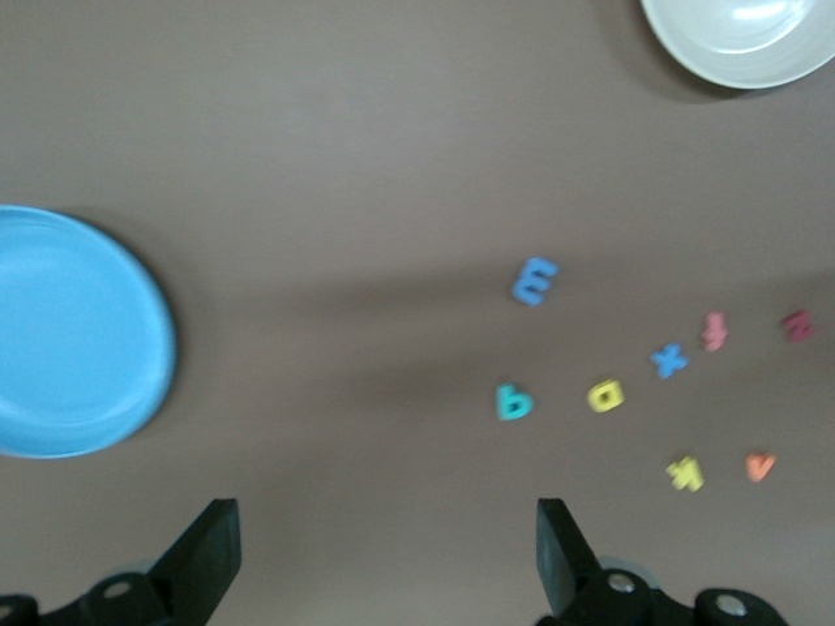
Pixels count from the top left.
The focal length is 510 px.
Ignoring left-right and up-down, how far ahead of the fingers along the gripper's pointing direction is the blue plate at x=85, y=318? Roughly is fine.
234 mm
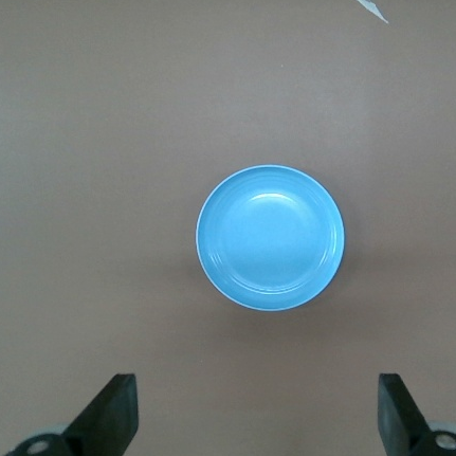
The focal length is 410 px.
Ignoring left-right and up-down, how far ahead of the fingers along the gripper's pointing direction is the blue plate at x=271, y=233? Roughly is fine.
402 mm
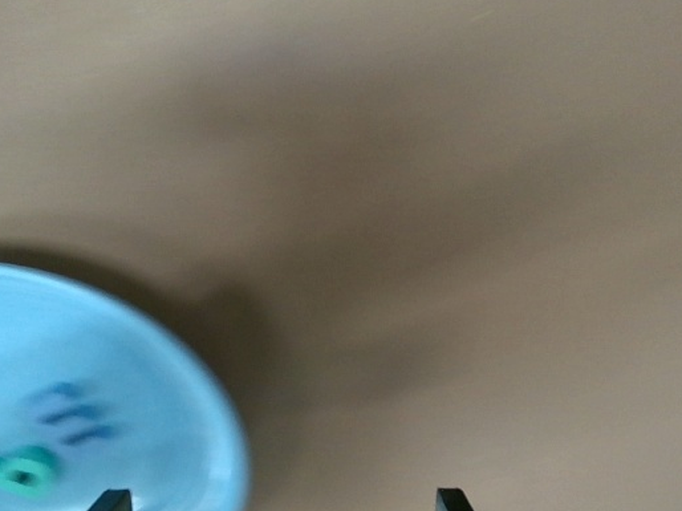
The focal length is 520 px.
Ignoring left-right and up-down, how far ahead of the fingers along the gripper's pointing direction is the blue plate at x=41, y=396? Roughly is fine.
61 mm
